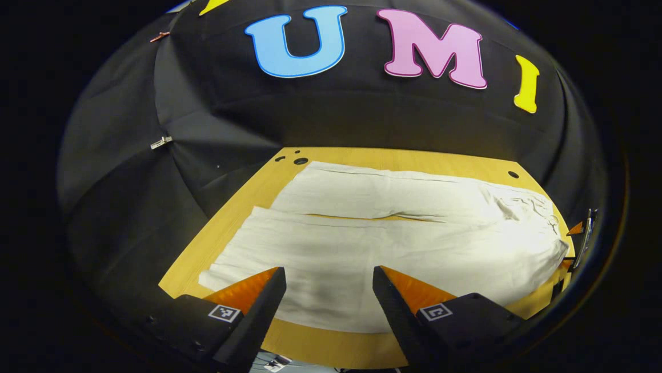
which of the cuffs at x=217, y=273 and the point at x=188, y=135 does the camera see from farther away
the point at x=188, y=135
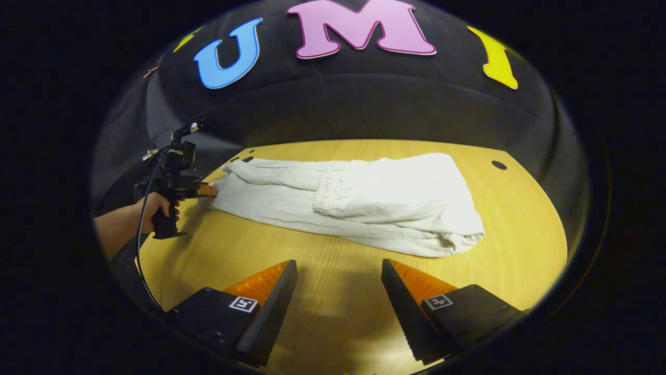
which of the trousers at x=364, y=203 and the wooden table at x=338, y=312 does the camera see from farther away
the trousers
